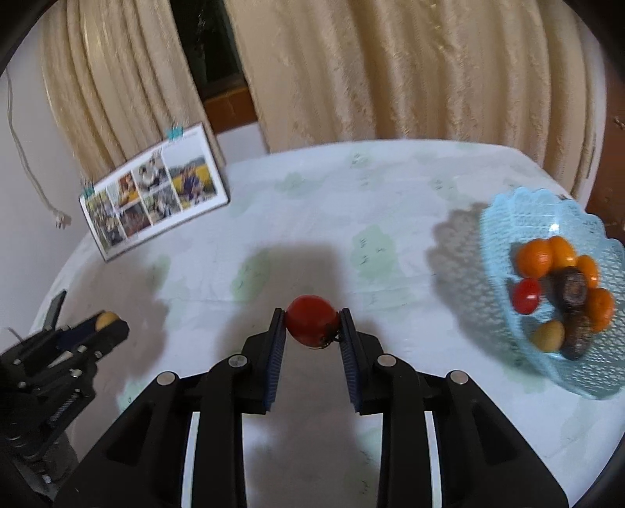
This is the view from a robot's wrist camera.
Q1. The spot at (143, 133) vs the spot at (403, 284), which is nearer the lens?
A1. The spot at (403, 284)

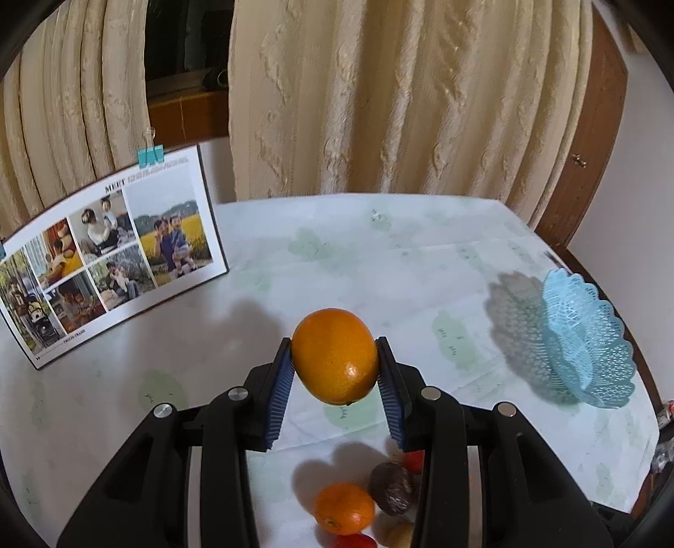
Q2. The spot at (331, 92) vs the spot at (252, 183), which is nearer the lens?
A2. The spot at (331, 92)

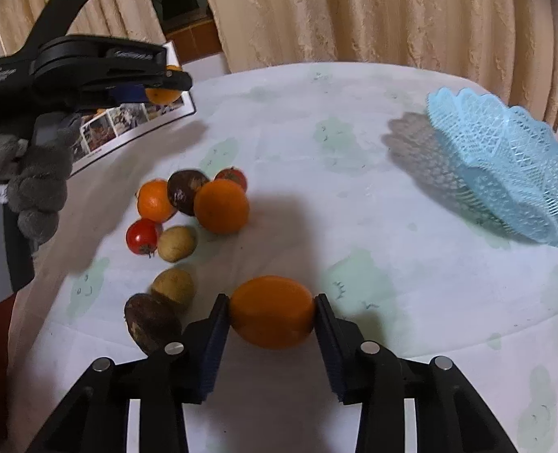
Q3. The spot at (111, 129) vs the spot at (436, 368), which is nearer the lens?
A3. The spot at (436, 368)

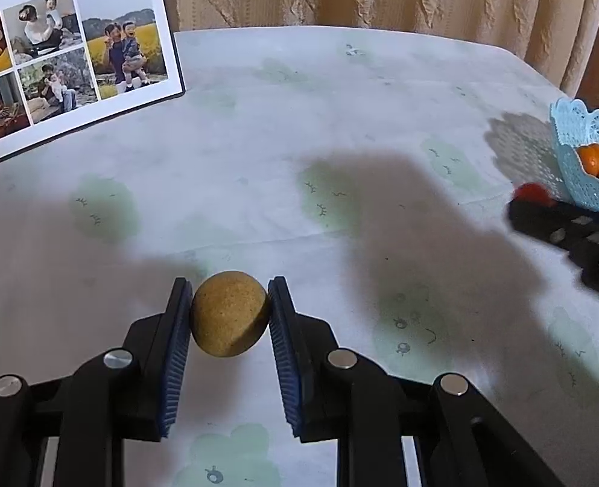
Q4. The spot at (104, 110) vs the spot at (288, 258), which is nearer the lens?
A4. The spot at (288, 258)

